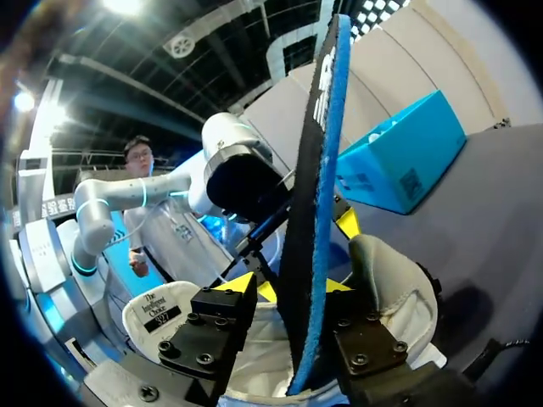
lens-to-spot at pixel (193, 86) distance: 3.53 meters.
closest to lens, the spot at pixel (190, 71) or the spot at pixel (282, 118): The spot at pixel (282, 118).
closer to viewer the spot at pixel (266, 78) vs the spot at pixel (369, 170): The spot at pixel (369, 170).
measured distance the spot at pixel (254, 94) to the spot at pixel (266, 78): 0.71 meters.
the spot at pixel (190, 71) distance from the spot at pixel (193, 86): 0.55 meters.
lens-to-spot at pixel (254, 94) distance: 5.02 meters.
